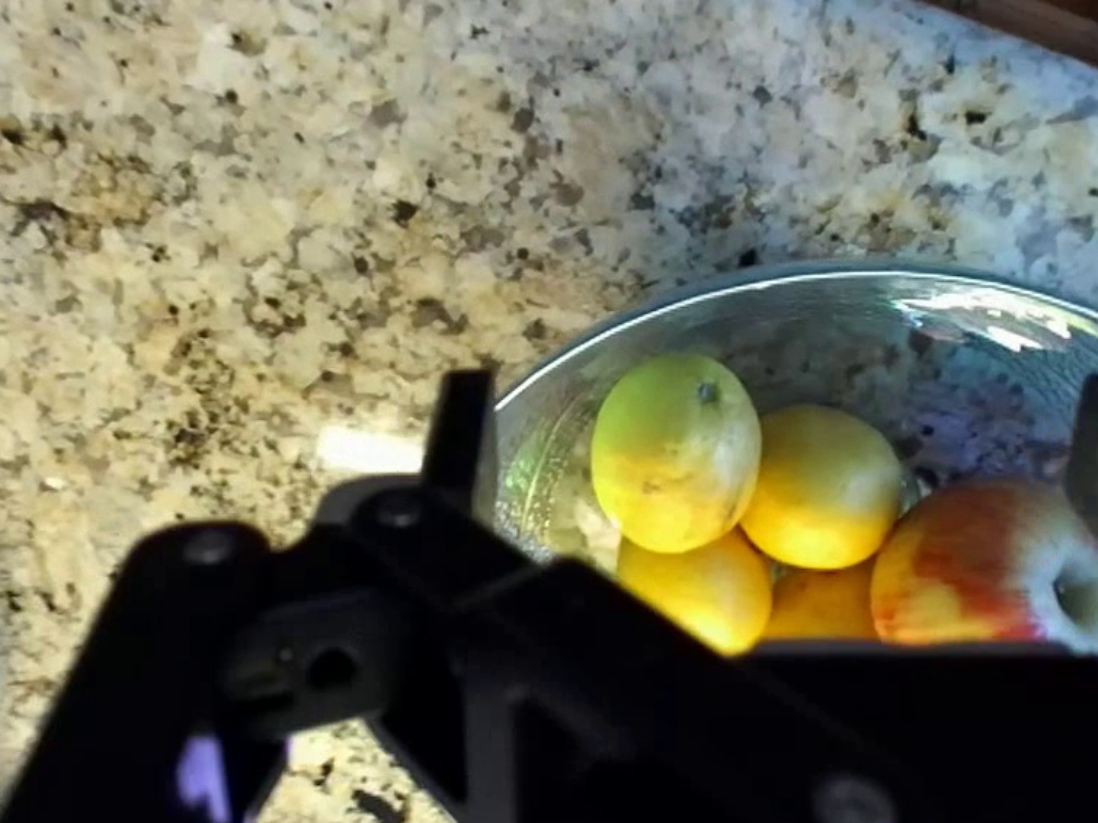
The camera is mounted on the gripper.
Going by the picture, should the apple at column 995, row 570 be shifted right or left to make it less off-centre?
Left.
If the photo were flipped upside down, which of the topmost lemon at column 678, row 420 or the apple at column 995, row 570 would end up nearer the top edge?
The apple.
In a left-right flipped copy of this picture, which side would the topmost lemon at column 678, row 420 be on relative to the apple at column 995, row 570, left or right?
Right.
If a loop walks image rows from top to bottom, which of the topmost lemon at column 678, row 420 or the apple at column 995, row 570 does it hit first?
The topmost lemon.
